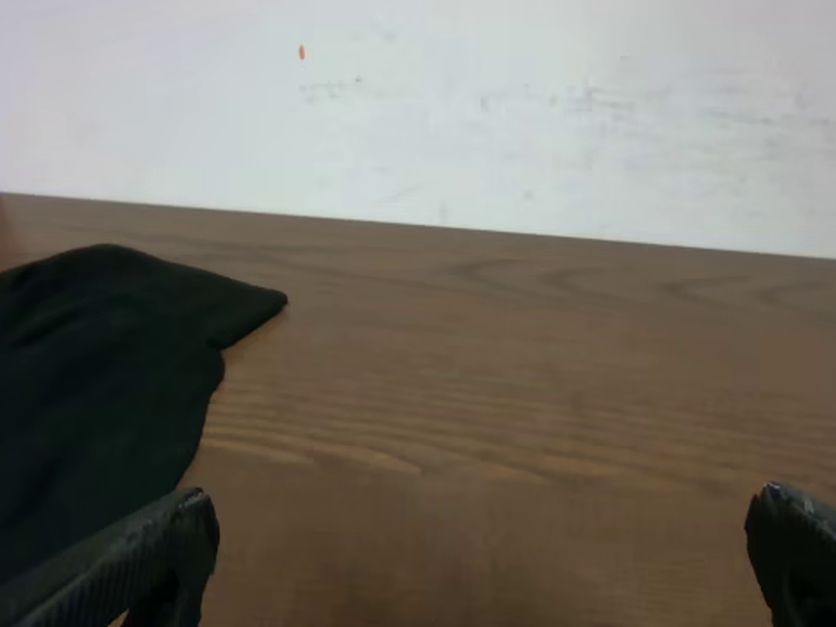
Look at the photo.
> am i left of the black fabric @ (x=72, y=357)
Answer yes or no.
no
> Going 10 cm along the direction the fingers point: short of the black fabric @ (x=72, y=357) still? Answer yes or no.
yes
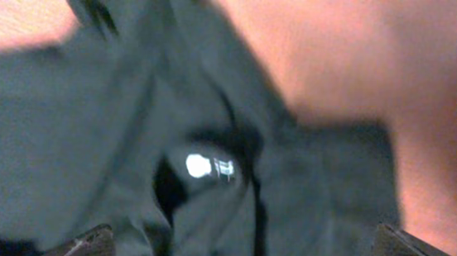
> am i left of the black fabric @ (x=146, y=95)
Answer yes or no.
no
> Going 8 cm along the direction the fingers point: short of the black fabric still? Answer yes or no.
yes
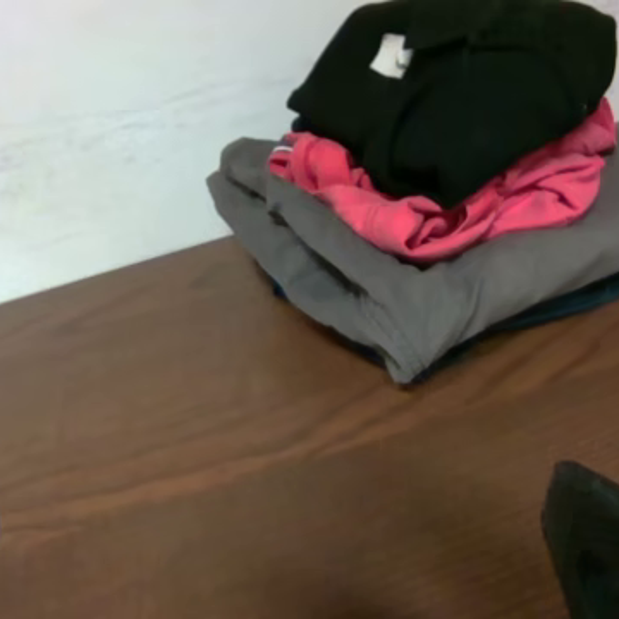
> am i left of the dark cloth @ (x=501, y=86)
Answer yes or no.
yes
